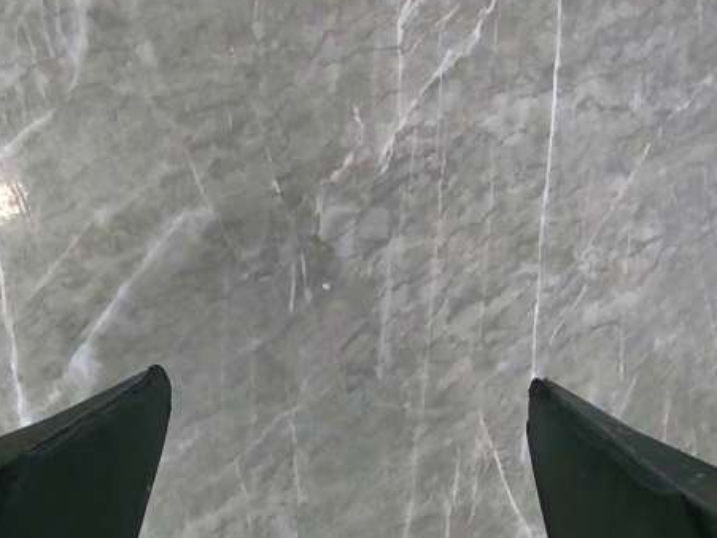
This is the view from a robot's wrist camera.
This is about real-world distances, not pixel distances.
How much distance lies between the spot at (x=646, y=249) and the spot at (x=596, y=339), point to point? From the spot at (x=646, y=249) to the spot at (x=596, y=339) it is 7.2 centimeters.
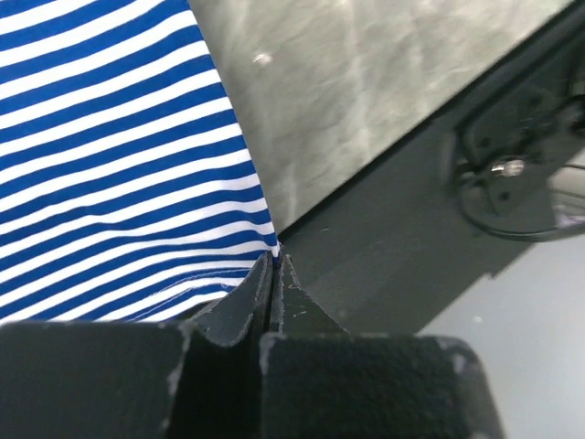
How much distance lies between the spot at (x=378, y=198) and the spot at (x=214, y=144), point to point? From the spot at (x=378, y=198) to the spot at (x=214, y=144) it is 9.6 centimeters.
